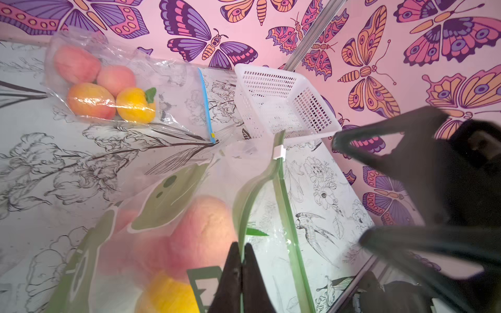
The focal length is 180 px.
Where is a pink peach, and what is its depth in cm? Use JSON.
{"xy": [77, 65], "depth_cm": 32.2}
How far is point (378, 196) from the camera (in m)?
0.620
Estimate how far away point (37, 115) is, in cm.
31.2
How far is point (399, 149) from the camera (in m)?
0.158
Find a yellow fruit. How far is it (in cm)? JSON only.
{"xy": [136, 111], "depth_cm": 34.5}
